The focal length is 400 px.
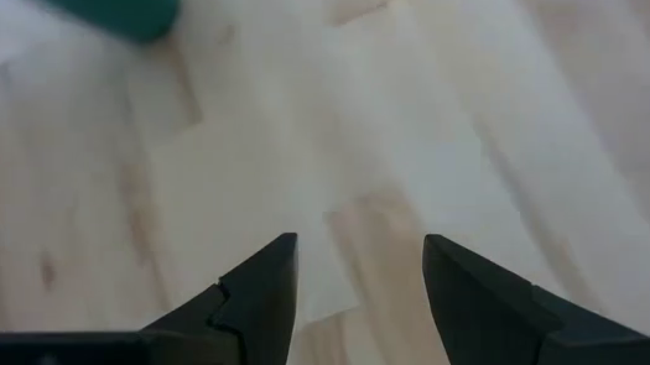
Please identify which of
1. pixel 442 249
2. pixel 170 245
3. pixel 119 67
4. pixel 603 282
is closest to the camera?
pixel 442 249

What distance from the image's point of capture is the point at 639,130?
21.2 cm

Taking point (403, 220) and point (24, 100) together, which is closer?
point (403, 220)

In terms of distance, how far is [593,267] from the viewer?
20.5 cm

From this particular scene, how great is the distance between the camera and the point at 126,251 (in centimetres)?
26.0

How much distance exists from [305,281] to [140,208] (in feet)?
0.40

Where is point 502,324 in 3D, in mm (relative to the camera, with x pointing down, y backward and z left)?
(24, -68, -30)

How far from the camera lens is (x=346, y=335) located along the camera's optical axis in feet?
0.73

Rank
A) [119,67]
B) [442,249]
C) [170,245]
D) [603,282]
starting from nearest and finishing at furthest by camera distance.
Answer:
1. [442,249]
2. [603,282]
3. [170,245]
4. [119,67]

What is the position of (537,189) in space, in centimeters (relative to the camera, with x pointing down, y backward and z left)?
(0.4, -21.7, -11.6)

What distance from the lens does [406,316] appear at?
219 millimetres

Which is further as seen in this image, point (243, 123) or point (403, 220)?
point (243, 123)

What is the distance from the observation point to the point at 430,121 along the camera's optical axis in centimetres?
23.6

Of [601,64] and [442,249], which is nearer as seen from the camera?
[442,249]

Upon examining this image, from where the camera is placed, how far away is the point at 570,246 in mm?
209

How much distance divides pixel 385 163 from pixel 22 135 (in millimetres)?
269

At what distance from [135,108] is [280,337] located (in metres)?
0.25

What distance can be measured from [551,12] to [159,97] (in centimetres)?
25.6

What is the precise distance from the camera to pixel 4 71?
0.31 meters

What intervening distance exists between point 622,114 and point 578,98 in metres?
0.02

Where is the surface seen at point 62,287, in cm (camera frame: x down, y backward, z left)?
(7.0, -26.5, 17.5)

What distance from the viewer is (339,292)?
0.23 metres

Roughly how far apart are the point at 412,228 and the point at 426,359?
70 millimetres
